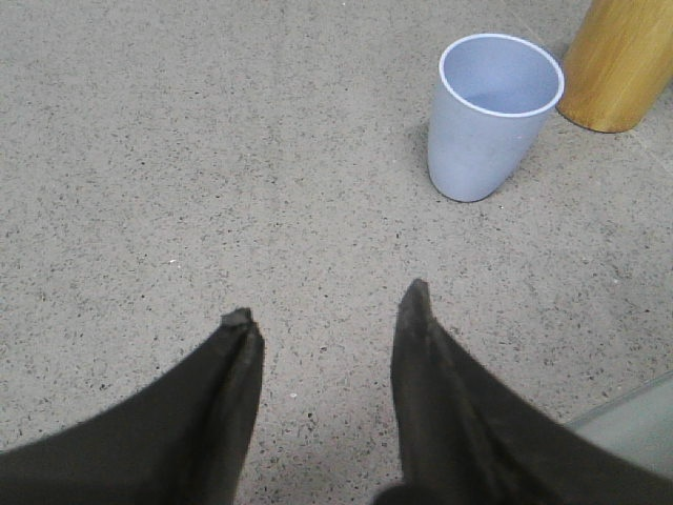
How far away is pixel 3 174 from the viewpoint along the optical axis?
408 mm

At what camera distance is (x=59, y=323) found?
34.0 cm

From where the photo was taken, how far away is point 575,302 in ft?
1.174

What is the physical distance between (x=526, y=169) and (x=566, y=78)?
3.58 inches

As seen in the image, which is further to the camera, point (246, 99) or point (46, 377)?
point (246, 99)

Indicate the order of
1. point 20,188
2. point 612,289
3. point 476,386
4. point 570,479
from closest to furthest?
point 570,479 → point 476,386 → point 612,289 → point 20,188

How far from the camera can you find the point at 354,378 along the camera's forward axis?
32.5cm

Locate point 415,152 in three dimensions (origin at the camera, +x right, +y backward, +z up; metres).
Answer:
(0.066, -0.432, 0.065)

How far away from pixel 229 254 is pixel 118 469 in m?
0.318

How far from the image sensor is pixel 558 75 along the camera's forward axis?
0.325 m

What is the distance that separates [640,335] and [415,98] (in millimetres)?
260

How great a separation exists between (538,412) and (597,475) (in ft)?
0.049

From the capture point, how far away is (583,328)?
347mm

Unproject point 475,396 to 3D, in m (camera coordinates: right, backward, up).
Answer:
(0.021, -0.080, -0.026)

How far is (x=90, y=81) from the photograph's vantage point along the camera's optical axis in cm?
46.9

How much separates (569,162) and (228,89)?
0.301 m

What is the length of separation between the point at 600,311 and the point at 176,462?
0.353 m

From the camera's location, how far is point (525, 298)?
1.176ft

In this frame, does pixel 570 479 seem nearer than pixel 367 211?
Yes

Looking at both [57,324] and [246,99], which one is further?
[246,99]

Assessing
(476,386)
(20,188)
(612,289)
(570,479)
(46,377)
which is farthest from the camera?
(20,188)

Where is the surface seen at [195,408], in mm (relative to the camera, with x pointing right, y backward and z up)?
(-20, -74, -26)

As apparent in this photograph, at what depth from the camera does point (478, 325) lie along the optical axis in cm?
34.6
